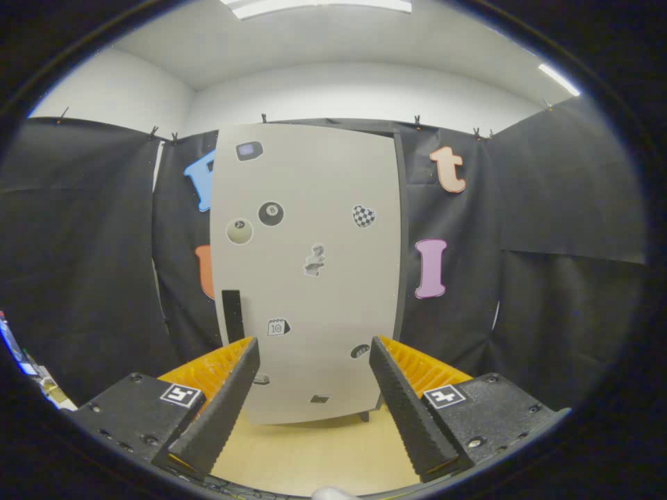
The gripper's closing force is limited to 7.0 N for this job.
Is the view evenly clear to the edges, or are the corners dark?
The corners are dark.
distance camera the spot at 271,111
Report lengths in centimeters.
107.2cm
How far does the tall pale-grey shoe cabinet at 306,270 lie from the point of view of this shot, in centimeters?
38.6cm
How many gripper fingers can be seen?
Two
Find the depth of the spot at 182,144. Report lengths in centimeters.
95.8cm
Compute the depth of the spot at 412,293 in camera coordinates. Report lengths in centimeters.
104.9cm
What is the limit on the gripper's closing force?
The closing force is limited to 7.0 N.
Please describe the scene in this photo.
A pale, upright cabinet or panel with several stickers on it stands in front of black fabric hung around the area. Colourful letter shapes are on the fabric to either side, and a black and orange two-fingered gripper reaches in from the bottom. The floor is a light wood colour and the walls above the fabric are white.
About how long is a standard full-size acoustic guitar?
A standard full-size acoustic guitar is about 1 metre long.
